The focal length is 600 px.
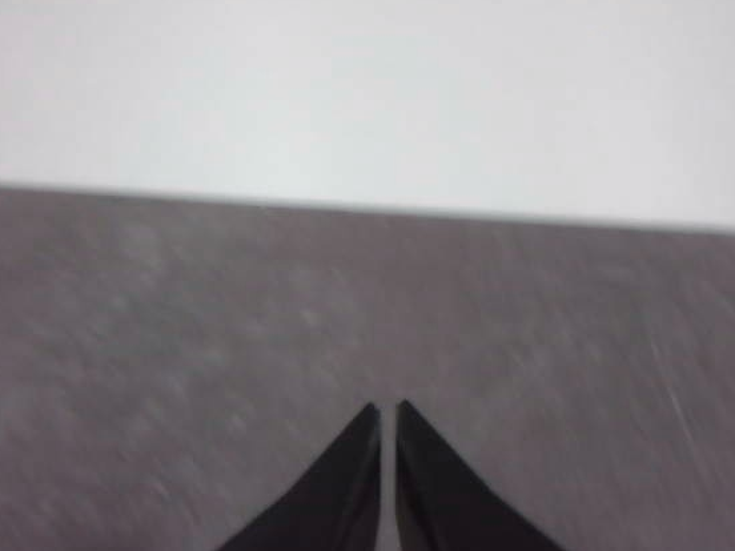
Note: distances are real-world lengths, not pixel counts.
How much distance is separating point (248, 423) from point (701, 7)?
24.08 inches

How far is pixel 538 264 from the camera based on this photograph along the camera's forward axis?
61.3 centimetres

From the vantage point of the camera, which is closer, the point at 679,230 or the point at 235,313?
the point at 235,313

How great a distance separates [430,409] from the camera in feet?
1.29

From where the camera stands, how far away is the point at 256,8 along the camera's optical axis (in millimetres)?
640

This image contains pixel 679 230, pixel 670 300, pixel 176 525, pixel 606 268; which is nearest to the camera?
pixel 176 525

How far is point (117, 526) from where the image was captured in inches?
11.74

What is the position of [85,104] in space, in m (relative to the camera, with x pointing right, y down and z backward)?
(-0.316, -0.193, -0.689)

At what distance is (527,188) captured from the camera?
712mm

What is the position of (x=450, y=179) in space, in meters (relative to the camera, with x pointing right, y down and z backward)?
(0.099, -0.115, -0.711)

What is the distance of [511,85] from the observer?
66.3 cm

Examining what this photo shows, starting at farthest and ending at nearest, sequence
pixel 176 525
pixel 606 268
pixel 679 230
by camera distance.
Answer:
pixel 679 230
pixel 606 268
pixel 176 525

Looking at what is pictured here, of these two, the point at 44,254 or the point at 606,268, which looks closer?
the point at 44,254

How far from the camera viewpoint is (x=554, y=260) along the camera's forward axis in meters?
0.63

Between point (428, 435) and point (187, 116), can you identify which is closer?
point (428, 435)

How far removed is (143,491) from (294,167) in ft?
1.52

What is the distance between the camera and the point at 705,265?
2.085 feet

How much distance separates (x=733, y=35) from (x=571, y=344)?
0.41 meters

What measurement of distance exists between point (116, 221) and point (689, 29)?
2.083 feet

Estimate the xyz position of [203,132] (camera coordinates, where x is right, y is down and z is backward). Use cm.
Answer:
(-18.8, -16.5, -69.8)

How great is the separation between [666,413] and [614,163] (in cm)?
37.6

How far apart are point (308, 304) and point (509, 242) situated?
0.866ft

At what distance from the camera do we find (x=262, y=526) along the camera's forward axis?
0.08 m
